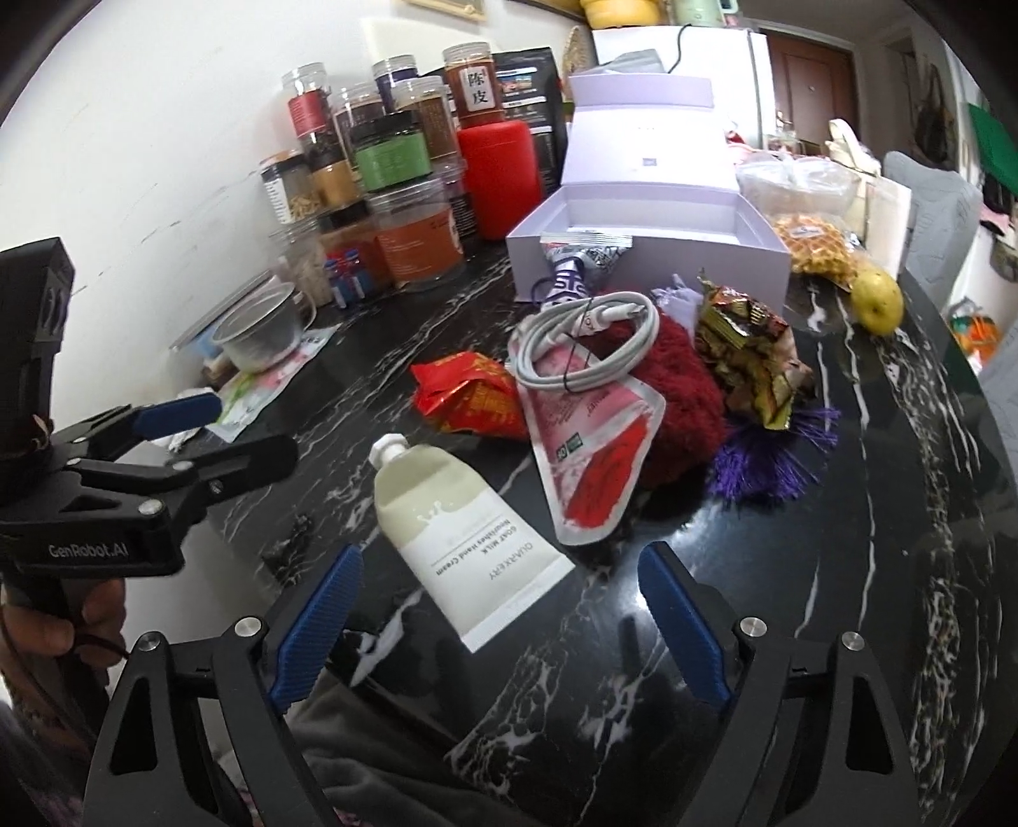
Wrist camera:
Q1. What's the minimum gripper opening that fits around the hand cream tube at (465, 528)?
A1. 0.048 m

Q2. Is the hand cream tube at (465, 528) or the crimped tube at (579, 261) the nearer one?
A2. the hand cream tube

